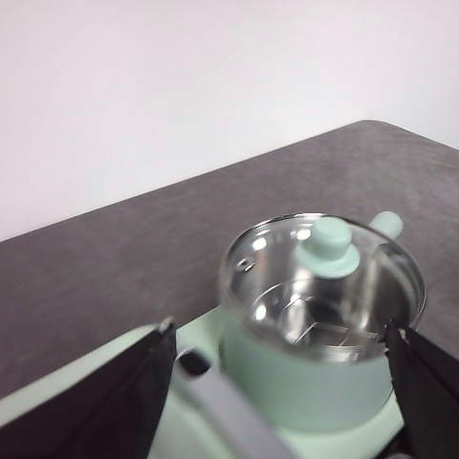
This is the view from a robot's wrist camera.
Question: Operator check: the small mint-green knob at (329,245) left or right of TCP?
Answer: right

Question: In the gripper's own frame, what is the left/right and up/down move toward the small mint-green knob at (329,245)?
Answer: right: 0.033 metres, down: 0.049 metres

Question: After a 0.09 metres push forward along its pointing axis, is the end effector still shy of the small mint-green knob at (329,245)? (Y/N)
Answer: Y

